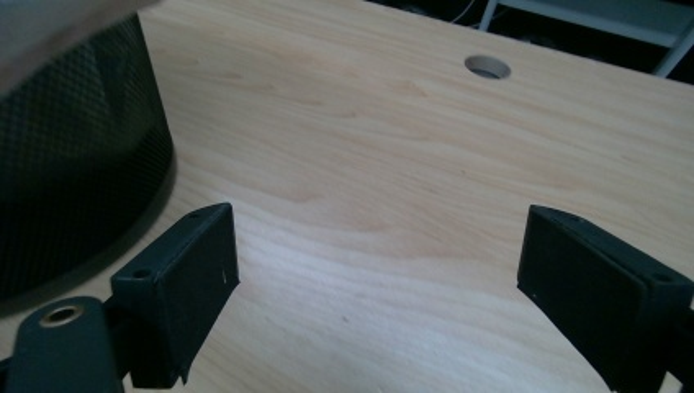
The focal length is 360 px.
(1) Which is further into the scene, point column 599, row 187 or point column 123, row 308?
Solution: point column 599, row 187
(2) Are the camera and point column 508, row 76 separated by more than 0.2 meters?
Solution: yes
(3) What depth does the camera see point column 228, row 156 at, in m?
Solution: 0.262 meters
(4) In terms of distance from the camera, does point column 549, row 354 exceed point column 153, row 33?
Solution: no
(5) What's the camera depth reading for point column 390, row 92, in m?
Solution: 0.332 meters
(6) Estimate, in the real 3D scene, the distance from point column 123, row 308 to point column 599, row 187. Give it in m.
Solution: 0.312 meters
